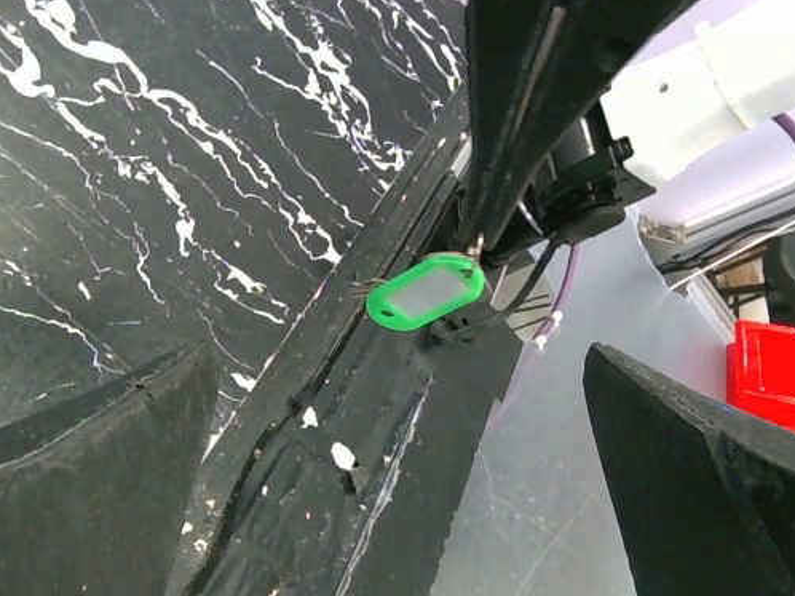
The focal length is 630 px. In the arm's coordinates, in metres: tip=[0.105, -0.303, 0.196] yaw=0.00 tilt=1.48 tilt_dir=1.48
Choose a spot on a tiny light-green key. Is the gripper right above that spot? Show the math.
Tiny light-green key: pixel (442, 283)
Going straight down, the gripper lands at: (114, 493)
Offset right in the picture ≈ 0.034 m
Offset up in the picture ≈ 0.044 m
Picture right, in the arm's axes = (cos(yaw), sin(yaw)) = (cos(0.00), sin(0.00)) = (1.000, 0.000)
Picture up, in the arm's axes = (-sin(yaw), cos(yaw)) = (0.000, 1.000)
Move = offset right * picture right + offset up * picture up = 0.034 * (1.000, 0.000) + 0.044 * (0.000, 1.000) = (0.034, 0.044) m
Goal = tip + move = (0.105, -0.303) + (0.034, 0.044) = (0.139, -0.259) m
Length of the move = sqrt(0.034^2 + 0.044^2) = 0.056 m
Lined up (within 0.02 m)? 0.056 >= 0.02, so no
